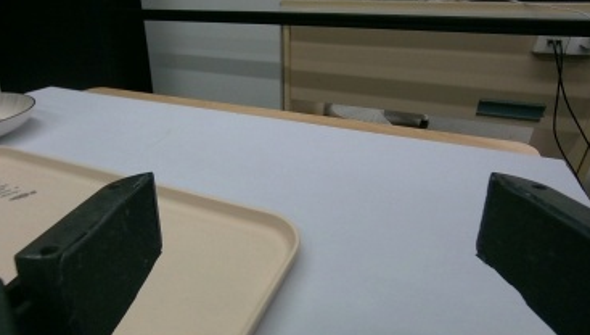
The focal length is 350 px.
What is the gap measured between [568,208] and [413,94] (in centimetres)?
135.6

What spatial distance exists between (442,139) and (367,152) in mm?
149

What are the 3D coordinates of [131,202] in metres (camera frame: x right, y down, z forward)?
(-0.037, 0.008, 0.077)

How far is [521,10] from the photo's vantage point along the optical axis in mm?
1083

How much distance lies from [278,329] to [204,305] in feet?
0.148

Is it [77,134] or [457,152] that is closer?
[457,152]

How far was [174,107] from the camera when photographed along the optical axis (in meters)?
0.534

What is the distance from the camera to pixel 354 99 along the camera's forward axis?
143.9 cm

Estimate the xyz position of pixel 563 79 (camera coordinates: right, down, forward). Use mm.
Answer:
(866, -283, 1136)

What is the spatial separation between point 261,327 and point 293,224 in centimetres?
7.8

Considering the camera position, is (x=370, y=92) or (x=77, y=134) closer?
(x=77, y=134)

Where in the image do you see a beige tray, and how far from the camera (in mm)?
[213,237], 252 mm

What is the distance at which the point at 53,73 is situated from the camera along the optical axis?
3.804ft

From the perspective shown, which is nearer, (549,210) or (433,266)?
(549,210)

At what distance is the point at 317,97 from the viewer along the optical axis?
1.495 m

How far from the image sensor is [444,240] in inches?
9.98

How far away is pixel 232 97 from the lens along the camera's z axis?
5.333 feet

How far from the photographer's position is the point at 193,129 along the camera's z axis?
0.447 metres
